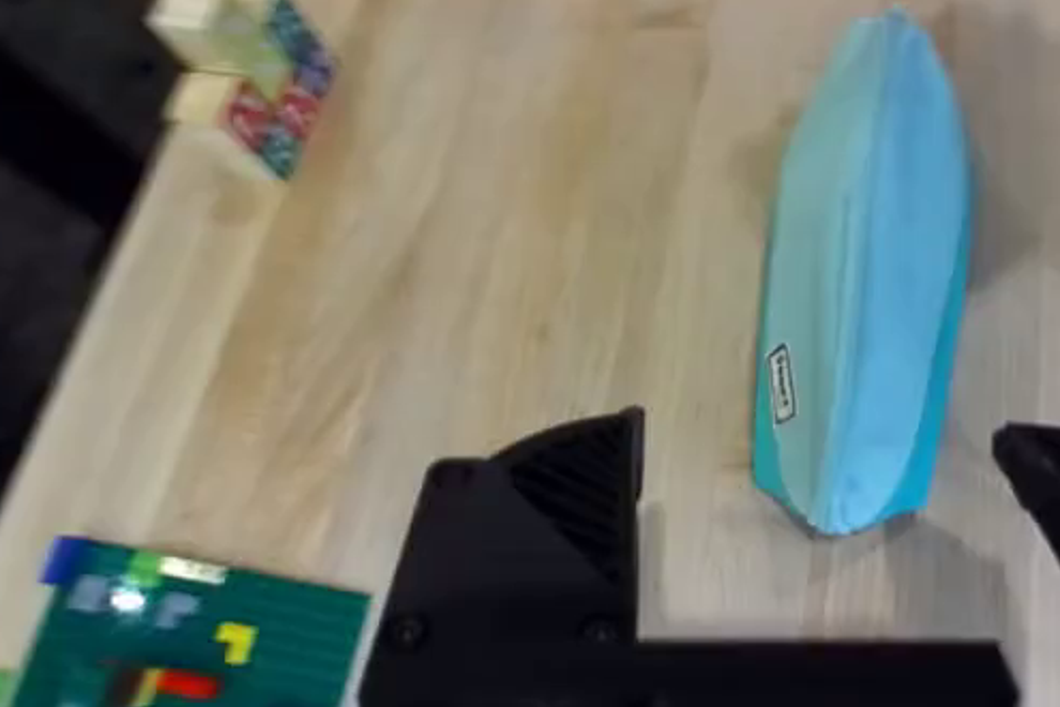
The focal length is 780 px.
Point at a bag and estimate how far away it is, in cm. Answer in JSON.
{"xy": [868, 277], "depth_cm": 30.0}
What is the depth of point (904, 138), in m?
0.320
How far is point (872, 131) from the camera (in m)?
0.316
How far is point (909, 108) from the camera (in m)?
0.324
